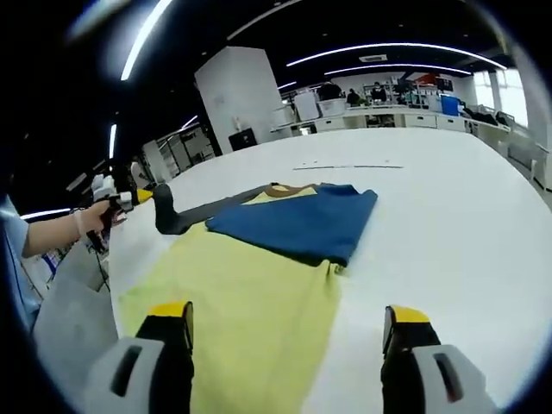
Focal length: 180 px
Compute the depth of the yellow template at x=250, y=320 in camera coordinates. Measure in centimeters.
around 15.7 cm
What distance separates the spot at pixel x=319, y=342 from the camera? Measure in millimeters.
around 121 mm
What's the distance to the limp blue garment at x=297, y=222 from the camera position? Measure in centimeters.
around 26.2 cm
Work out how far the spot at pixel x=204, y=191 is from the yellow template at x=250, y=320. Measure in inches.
around 22.5 in
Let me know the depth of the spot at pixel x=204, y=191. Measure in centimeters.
around 61.9 cm
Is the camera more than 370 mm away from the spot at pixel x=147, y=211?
yes
